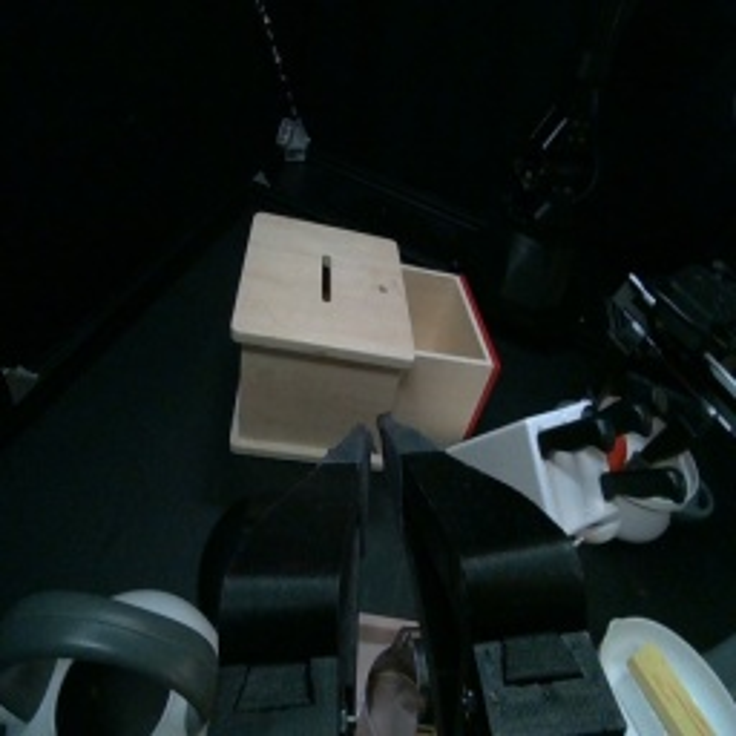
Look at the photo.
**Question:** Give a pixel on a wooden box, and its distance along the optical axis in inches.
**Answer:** column 346, row 332, 13.5 in

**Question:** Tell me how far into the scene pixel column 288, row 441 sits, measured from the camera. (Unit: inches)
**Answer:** 15.5 in

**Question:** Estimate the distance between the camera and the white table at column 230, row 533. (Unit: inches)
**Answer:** No white table in view

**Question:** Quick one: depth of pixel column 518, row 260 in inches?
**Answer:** 22.5 in

